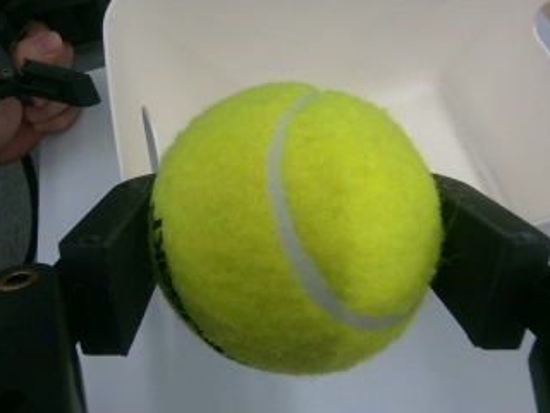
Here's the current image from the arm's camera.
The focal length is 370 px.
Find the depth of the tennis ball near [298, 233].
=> Approximately 6.5 centimeters.
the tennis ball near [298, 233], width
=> Just about 6.2 centimeters.
